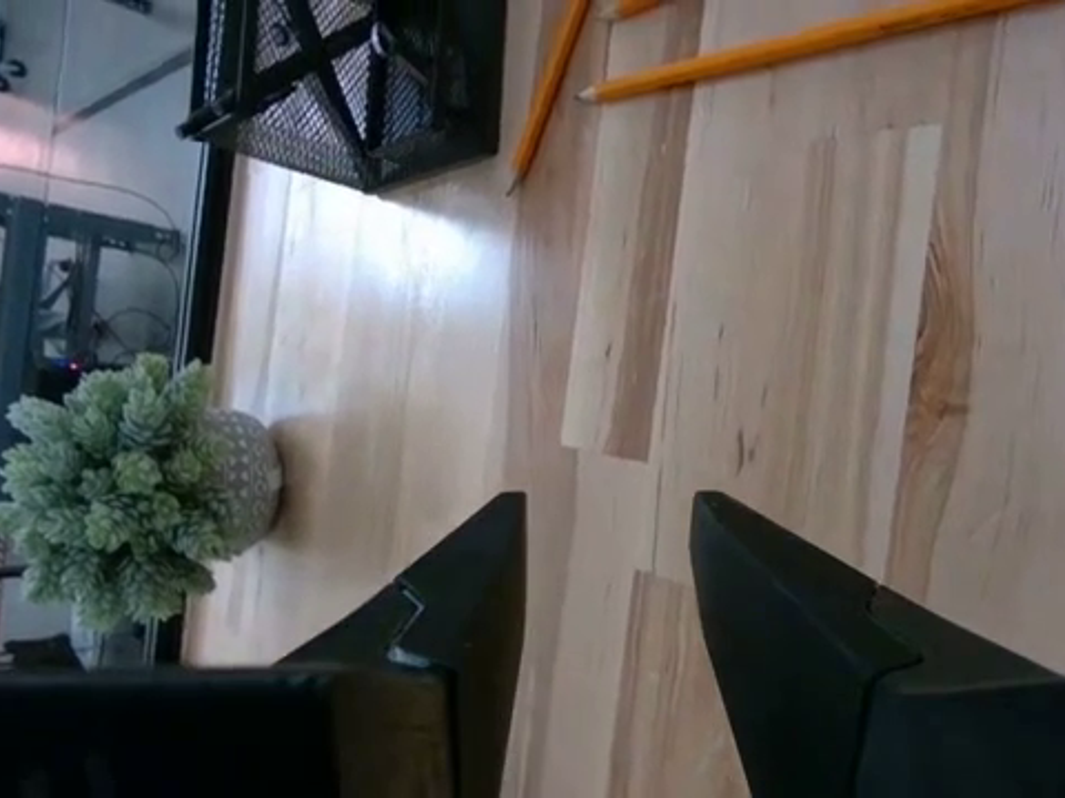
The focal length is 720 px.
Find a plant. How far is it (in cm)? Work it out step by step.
Location: (116, 513)
Opposite edges: (81, 384), (131, 618)
Span in the image = √((131 - 81)² + (618 - 384)²) = 239 px
Actual span ≈ 12.7 cm
Depth = focal length × actual span / span in the image = 720 × 12.7 / 239 = 38.3 cm
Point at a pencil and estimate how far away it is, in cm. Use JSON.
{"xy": [555, 80], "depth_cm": 30.4}
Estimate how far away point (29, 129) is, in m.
3.705
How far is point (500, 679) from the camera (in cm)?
7.9
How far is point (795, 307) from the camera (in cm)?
22.7
